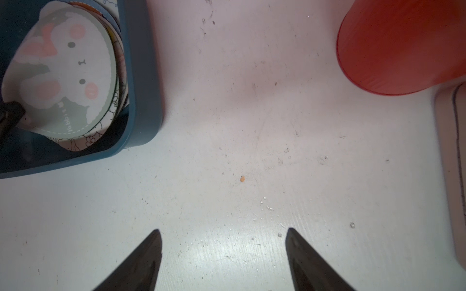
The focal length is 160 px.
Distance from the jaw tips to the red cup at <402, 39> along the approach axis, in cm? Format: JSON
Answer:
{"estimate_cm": 5.8}
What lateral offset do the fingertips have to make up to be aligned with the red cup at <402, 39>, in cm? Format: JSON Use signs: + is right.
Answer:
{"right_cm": 11.1}
